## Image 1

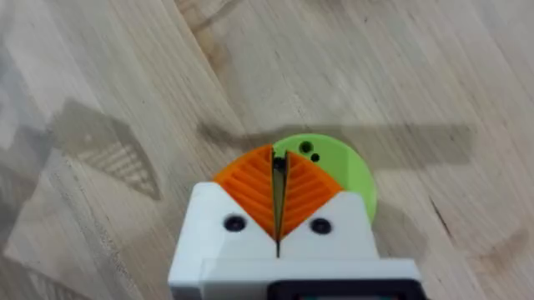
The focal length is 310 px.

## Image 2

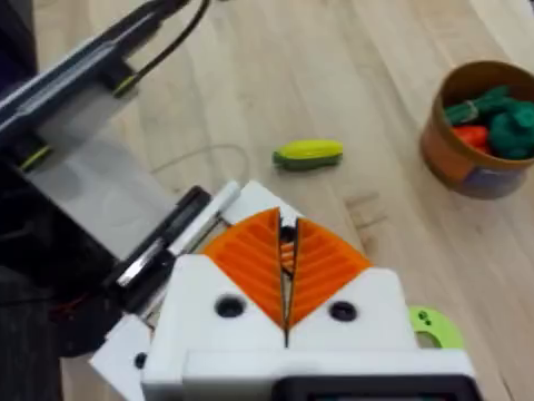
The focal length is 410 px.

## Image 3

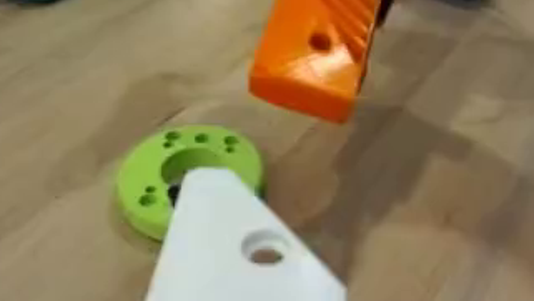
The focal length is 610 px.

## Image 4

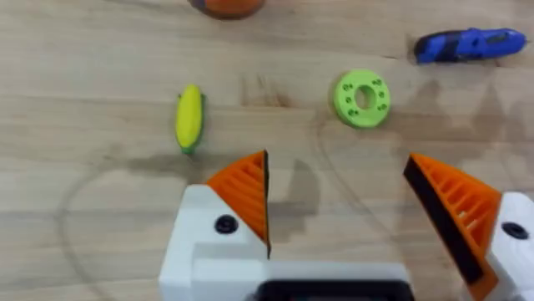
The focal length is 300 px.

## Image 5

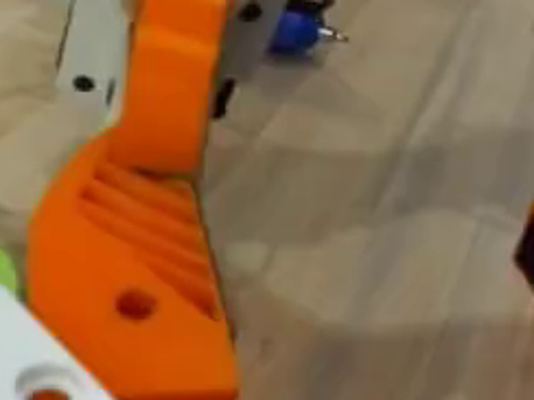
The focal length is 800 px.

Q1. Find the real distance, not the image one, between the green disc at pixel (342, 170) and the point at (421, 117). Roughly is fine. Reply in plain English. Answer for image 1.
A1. The distance of the green disc at pixel (342, 170) from the point at (421, 117) is about 7 cm.

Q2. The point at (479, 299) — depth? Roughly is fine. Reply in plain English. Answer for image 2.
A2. Measured from the camera, the point at (479, 299) is 47 cm away.

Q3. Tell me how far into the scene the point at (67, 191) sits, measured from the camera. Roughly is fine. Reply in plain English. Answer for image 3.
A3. The point at (67, 191) is at a depth of 41 cm.

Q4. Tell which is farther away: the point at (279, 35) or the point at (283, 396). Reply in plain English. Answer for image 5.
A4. Between the point at (283, 396) and the point at (279, 35), the one that lies farther from the camera is the point at (279, 35).

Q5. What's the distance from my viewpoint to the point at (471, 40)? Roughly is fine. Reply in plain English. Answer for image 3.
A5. The camera is separated from the point at (471, 40) by 53 cm.

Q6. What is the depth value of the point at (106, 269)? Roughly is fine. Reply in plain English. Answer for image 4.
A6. The scene depth at the point at (106, 269) is 38 cm.

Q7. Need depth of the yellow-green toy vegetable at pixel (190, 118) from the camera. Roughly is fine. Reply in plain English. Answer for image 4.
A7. The image puts the yellow-green toy vegetable at pixel (190, 118) at a depth of 39 cm.

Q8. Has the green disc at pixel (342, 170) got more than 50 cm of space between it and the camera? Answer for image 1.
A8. No

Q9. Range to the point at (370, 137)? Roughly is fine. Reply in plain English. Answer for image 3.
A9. The estimated depth of the point at (370, 137) from the camera is 44 cm.

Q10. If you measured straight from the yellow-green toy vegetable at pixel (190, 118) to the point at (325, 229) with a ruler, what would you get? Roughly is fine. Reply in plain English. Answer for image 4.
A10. Measured point to point, the yellow-green toy vegetable at pixel (190, 118) and the point at (325, 229) are 25 cm apart.

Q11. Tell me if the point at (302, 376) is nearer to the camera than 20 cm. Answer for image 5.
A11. No

